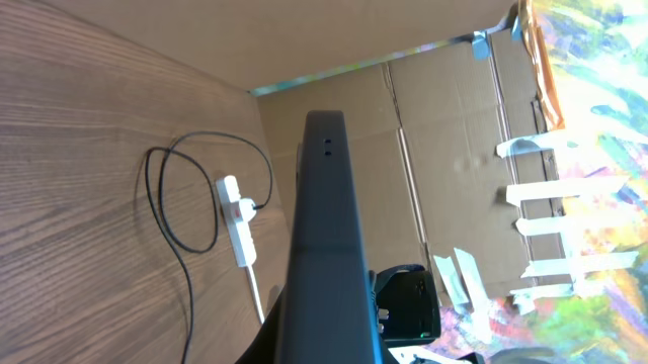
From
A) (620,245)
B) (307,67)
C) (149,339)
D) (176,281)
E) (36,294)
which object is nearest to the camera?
(36,294)

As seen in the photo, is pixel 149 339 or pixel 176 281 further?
pixel 176 281

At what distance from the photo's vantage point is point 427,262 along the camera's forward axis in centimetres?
108.0

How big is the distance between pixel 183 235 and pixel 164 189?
0.09 metres

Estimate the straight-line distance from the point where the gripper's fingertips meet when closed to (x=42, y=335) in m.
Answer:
0.38

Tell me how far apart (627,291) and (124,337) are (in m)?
1.33

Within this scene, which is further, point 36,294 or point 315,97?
point 315,97

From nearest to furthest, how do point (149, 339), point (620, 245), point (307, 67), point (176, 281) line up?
point (149, 339), point (176, 281), point (307, 67), point (620, 245)

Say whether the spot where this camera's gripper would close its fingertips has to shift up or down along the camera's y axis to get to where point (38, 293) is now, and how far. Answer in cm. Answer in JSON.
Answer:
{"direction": "down", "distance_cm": 7.9}

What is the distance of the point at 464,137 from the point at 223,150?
2.365 feet

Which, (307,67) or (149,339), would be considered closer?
(149,339)

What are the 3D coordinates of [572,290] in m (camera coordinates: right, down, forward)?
(0.780, 0.341, 1.026)

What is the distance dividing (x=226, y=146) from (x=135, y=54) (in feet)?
1.00

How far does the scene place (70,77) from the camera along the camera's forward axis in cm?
41.9

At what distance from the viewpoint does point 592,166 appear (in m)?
0.98

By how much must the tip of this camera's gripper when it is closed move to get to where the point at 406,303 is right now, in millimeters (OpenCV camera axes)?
(68, 66, 175)

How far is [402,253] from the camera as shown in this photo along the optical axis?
3.568ft

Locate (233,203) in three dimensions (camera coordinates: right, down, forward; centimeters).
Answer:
(-20.0, 4.6, 71.8)

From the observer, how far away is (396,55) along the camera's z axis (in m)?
1.02

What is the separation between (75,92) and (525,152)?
1.11 m

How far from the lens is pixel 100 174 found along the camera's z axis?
0.43 metres

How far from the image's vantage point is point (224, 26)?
1.926 ft

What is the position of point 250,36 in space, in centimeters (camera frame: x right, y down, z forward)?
(-14.8, -29.2, 65.4)

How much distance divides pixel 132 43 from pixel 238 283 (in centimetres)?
50.9

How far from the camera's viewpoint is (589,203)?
99.3 cm

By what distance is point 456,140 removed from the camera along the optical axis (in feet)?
3.38

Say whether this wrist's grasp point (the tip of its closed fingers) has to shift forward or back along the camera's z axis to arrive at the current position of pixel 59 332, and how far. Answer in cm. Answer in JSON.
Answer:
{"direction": "forward", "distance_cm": 24.6}
